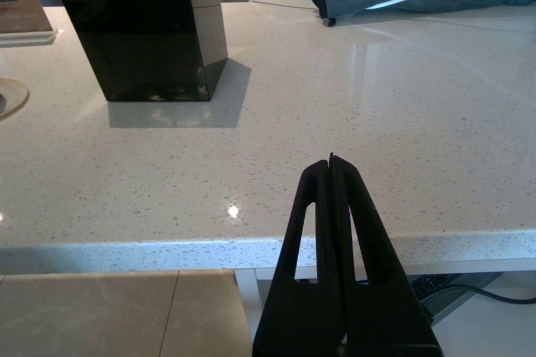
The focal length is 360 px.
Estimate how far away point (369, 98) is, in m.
0.398
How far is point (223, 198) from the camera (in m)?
0.293
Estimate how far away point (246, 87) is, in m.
0.425
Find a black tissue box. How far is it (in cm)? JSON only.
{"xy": [149, 26], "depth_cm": 34.9}
